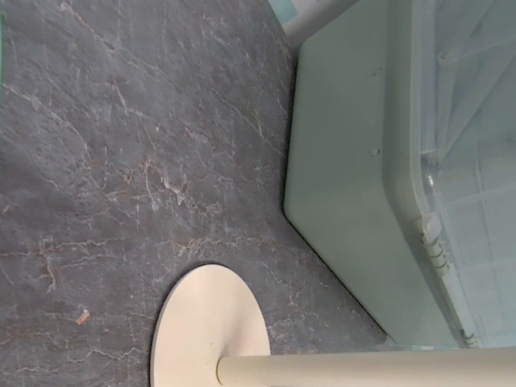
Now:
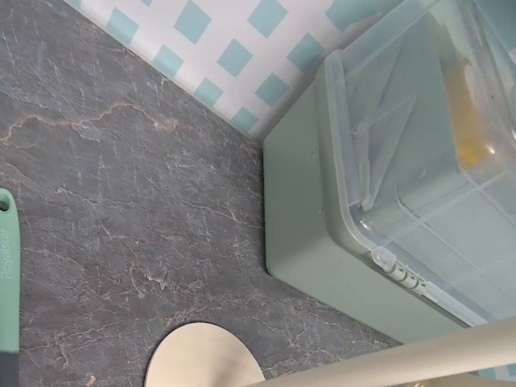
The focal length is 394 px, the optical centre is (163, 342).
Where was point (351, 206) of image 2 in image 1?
[423, 155]
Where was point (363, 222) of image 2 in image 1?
[430, 179]
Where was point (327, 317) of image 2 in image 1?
[322, 278]
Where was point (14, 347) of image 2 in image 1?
out of view
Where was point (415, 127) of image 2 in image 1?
out of view
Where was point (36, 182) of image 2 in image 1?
out of view
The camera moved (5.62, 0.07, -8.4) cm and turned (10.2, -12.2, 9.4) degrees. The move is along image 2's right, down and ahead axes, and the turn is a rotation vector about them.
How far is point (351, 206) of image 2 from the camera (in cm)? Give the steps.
Same point in image 1: (423, 155)
Lens distortion: small, but non-square pixels can throw off triangulation
Depth ≈ 33.4 cm
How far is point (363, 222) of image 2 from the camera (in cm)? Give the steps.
Same point in image 1: (430, 179)
Lens distortion: small, but non-square pixels can throw off triangulation
Depth ≈ 33.1 cm
